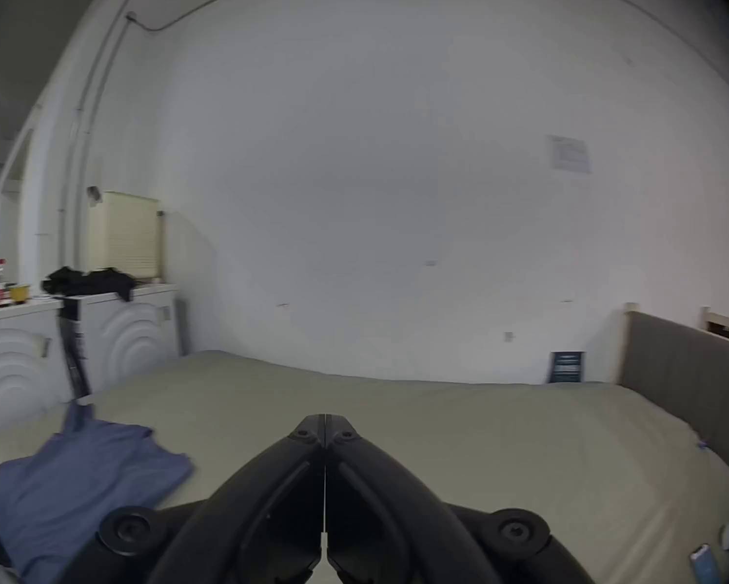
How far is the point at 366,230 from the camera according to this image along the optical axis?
1.121 m

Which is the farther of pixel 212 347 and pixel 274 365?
pixel 212 347

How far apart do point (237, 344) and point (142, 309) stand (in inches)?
20.03

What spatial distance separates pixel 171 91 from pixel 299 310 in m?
1.773

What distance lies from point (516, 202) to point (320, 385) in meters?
1.058

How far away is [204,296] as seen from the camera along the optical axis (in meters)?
1.305

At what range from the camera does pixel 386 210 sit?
3.604ft

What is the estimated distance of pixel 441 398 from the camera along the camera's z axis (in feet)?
2.950

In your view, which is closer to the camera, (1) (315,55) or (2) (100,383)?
(2) (100,383)

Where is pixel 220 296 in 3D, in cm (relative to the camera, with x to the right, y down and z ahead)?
(-73.3, 2.2, 128.3)

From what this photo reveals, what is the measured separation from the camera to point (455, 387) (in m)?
0.995

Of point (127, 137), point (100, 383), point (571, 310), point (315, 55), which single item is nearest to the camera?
point (100, 383)

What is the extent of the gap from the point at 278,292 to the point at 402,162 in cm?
78.5

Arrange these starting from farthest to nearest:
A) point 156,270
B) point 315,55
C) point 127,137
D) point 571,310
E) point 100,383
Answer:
point 127,137 > point 156,270 > point 315,55 > point 571,310 > point 100,383

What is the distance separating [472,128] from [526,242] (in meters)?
0.523

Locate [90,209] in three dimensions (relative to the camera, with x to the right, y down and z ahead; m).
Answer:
(-1.415, -0.455, 0.918)

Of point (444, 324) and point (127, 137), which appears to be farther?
point (127, 137)

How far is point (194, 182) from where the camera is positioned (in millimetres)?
1258

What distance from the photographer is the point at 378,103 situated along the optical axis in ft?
3.460

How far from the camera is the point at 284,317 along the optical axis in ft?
4.010

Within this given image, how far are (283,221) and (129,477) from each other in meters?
1.106

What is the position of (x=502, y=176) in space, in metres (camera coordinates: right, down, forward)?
(0.580, -0.468, 1.000)

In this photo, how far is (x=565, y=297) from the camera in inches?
38.96
